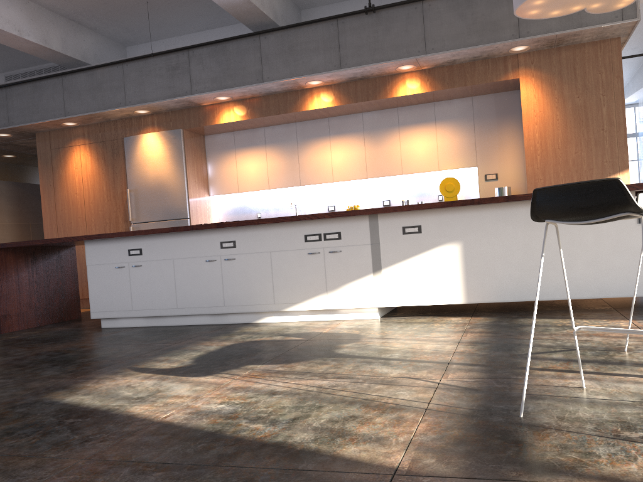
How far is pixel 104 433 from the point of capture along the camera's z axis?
2208mm

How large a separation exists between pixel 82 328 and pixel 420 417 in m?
4.82

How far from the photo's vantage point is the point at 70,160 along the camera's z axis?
829cm

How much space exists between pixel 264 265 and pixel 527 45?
379 cm

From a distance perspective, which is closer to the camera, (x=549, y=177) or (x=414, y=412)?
(x=414, y=412)

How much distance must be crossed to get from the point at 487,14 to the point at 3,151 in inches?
320

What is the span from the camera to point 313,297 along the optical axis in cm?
500

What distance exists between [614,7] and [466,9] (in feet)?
5.14

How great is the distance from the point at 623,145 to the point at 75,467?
20.1 ft

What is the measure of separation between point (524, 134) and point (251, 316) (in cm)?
374

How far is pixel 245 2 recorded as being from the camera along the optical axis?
246 inches

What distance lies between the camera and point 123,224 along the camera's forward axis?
318 inches

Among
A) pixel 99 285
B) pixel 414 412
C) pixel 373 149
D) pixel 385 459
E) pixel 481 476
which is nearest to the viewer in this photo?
pixel 481 476

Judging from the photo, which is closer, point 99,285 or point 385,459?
point 385,459

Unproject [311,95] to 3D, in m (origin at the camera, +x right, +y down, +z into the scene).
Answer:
(-0.43, -2.03, 7.16)

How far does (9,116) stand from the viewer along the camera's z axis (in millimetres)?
7972

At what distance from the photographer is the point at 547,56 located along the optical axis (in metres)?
6.31

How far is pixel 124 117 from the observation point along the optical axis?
26.0ft

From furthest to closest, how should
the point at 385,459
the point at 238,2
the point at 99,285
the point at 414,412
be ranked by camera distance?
the point at 238,2 → the point at 99,285 → the point at 414,412 → the point at 385,459

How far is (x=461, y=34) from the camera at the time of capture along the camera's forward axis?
241 inches

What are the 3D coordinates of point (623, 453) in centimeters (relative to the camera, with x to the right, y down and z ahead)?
(82, 59, 164)

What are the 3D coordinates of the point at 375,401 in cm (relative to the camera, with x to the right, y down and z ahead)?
(13, 63, 236)
